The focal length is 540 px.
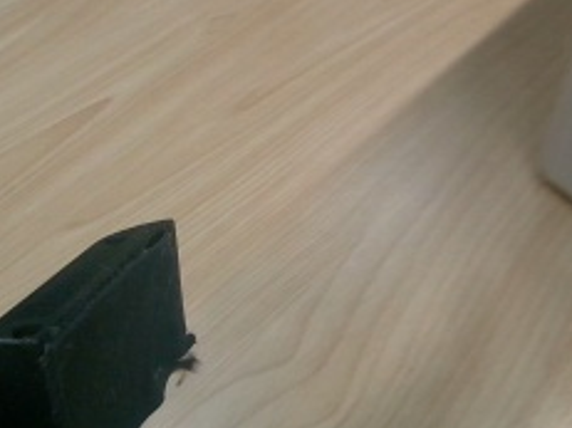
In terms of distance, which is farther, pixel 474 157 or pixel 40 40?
pixel 40 40

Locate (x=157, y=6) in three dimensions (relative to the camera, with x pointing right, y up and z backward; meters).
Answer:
(-0.072, 0.119, -0.325)

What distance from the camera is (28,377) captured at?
6.6 centimetres

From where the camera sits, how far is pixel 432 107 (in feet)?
0.85

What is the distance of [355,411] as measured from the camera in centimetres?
18.5

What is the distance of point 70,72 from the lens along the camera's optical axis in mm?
300

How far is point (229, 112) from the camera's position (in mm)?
273

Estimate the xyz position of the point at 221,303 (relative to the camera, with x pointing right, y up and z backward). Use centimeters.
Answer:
(-2.4, -3.5, -21.6)

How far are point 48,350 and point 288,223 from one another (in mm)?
170

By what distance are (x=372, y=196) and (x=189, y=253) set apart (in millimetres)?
81

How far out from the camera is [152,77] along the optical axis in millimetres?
291

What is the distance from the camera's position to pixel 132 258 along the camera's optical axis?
8.3cm

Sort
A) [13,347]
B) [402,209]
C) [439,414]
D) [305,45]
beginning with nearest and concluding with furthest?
1. [13,347]
2. [439,414]
3. [402,209]
4. [305,45]

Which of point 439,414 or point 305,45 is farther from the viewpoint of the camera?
point 305,45

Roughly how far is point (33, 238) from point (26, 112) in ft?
0.25

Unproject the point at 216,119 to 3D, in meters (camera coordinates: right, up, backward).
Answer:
(-0.032, 0.046, -0.271)

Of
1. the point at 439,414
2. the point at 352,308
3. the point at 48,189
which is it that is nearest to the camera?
the point at 439,414

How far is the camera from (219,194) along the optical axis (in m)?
0.25

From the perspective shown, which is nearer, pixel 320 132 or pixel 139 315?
pixel 139 315

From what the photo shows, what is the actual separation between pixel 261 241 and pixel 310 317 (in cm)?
4.1

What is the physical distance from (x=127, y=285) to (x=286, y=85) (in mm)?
213

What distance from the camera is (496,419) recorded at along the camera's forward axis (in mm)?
176

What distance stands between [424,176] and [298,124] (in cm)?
6.7
